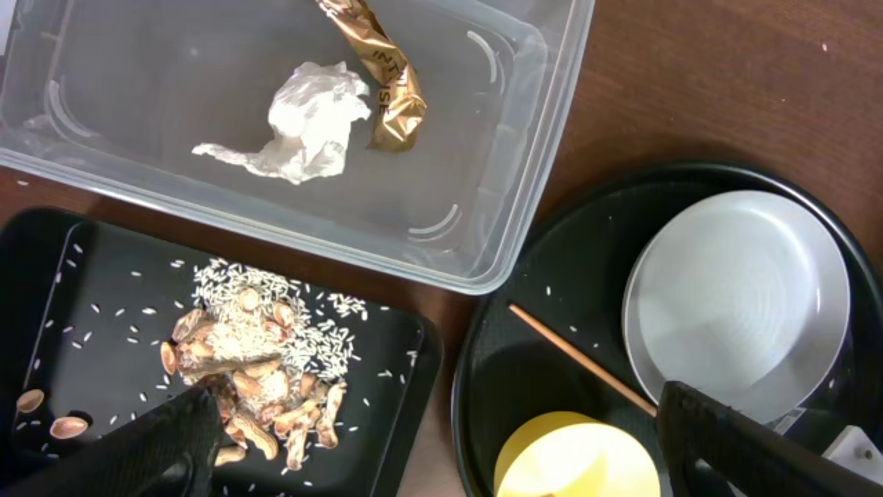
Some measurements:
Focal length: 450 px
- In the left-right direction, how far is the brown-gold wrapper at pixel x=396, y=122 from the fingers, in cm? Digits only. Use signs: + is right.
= -2.9
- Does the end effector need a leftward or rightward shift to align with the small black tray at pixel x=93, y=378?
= left
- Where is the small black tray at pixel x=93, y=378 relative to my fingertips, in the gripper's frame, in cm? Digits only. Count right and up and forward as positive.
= [-24.1, -14.3, 16.4]
